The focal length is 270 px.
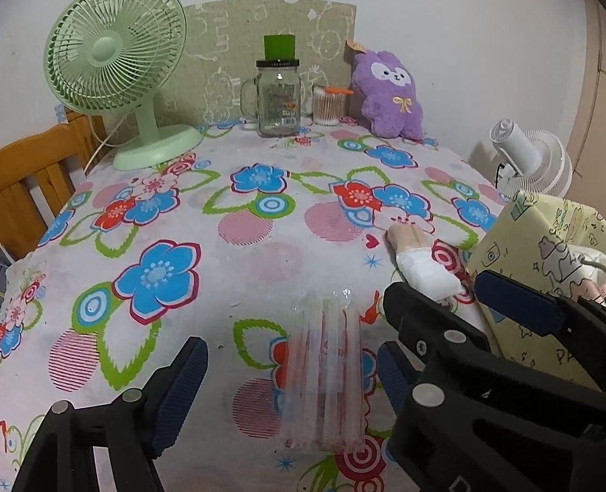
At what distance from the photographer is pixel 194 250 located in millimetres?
232

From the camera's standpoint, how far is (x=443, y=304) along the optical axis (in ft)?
0.646

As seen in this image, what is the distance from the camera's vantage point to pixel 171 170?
1.179ft

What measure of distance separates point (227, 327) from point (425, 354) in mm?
138

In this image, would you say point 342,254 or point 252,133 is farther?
point 252,133

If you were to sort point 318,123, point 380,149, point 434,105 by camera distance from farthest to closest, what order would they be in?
point 434,105 > point 318,123 > point 380,149

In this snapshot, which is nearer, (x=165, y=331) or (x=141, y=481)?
(x=141, y=481)

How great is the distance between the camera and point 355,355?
0.486 ft

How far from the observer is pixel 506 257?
156 millimetres

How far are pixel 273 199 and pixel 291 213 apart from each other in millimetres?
32

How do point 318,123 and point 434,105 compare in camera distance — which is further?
point 434,105

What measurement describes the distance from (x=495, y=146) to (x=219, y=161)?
27.55 inches

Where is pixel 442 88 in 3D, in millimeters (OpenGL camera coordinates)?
(371, 423, -566)

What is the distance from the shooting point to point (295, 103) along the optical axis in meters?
0.417

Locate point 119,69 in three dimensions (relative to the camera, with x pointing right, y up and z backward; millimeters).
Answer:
(-230, 237, -238)

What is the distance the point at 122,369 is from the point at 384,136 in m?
0.524

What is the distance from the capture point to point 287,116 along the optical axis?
0.423 meters

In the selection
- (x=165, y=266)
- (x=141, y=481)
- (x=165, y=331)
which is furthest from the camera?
(x=165, y=266)

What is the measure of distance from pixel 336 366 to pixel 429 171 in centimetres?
35.3

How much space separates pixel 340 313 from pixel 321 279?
0.049 m

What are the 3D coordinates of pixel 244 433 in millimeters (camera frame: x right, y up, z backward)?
(-32, -105, -124)

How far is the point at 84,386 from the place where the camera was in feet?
0.416

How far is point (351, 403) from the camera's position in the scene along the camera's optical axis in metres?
0.127
